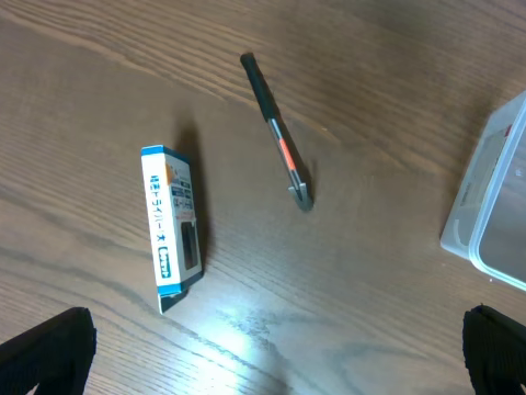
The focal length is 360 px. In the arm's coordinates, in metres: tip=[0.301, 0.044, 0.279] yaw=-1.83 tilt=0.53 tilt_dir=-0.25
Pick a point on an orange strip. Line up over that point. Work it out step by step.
Orange strip: pixel (282, 143)
Spot straight below the gripper: (288, 250)
Offset right in the picture ≈ -0.008 m
Offset up in the picture ≈ 0.114 m
Picture right, in the arm's axes = (cos(yaw), sin(yaw)) = (cos(-1.83), sin(-1.83)) = (-0.256, -0.967)
Picture up, in the arm's axes = (-sin(yaw), cos(yaw)) = (0.967, -0.256)
Move = offset right × picture right + offset up × picture up = -0.008 × (-0.256, -0.967) + 0.114 × (0.967, -0.256) = (0.112, -0.021) m
New position = tip + move = (0.301, 0.044) + (0.112, -0.021) = (0.413, 0.023) m
Distance to move = √(0.112² + (-0.021)²) = 0.114 m
Lined up before moving (within 0.02 m)? 0.114 ≥ 0.02, so no
